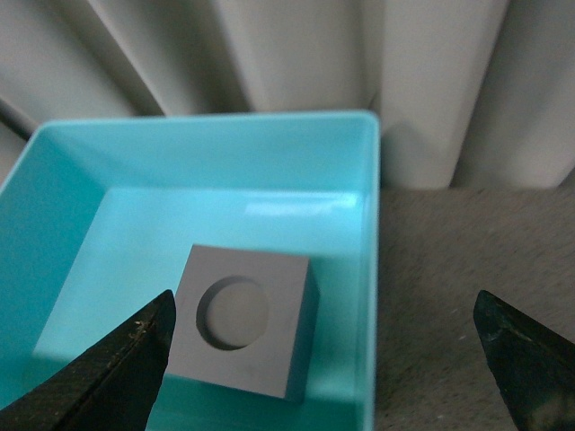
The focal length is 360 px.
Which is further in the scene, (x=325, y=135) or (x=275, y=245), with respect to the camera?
(x=275, y=245)

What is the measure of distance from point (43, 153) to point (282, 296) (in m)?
0.282

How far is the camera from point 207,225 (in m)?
0.374

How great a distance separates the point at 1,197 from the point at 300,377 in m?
0.294

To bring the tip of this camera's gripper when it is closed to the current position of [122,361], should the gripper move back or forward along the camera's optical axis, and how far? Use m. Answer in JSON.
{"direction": "back", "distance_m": 0.028}

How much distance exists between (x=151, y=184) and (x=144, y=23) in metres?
0.191

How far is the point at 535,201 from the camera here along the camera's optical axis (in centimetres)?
32.5

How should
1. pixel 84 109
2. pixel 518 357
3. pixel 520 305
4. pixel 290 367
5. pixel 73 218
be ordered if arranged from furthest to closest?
pixel 73 218 → pixel 84 109 → pixel 520 305 → pixel 290 367 → pixel 518 357

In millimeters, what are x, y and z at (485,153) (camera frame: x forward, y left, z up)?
(350, -194, 65)

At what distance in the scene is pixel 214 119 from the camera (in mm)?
305

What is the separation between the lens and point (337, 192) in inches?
14.33

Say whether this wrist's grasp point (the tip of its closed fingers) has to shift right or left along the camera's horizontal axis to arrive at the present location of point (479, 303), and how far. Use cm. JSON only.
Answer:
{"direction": "right", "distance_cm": 4.5}

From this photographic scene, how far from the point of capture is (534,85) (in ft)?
0.881

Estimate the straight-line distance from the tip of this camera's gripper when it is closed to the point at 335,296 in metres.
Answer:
0.219

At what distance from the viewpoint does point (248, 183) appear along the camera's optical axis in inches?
14.80

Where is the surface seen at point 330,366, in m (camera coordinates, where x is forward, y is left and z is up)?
(0.284, -0.033, -0.117)

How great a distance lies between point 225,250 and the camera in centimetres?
26.2

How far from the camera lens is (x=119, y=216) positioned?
40.0cm

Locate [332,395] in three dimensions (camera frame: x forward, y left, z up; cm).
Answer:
(27.3, -3.4, -13.5)

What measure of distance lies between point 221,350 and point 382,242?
17.8cm

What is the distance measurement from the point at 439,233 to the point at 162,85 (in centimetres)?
27.3

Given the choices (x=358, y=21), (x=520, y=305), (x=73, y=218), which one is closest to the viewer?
(x=358, y=21)

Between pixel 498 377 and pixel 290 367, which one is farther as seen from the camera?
pixel 290 367

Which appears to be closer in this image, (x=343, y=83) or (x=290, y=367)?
(x=290, y=367)

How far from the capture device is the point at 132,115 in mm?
336

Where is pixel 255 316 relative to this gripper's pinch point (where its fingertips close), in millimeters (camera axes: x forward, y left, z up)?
(143, 30, -43)

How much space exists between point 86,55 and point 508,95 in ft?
1.130
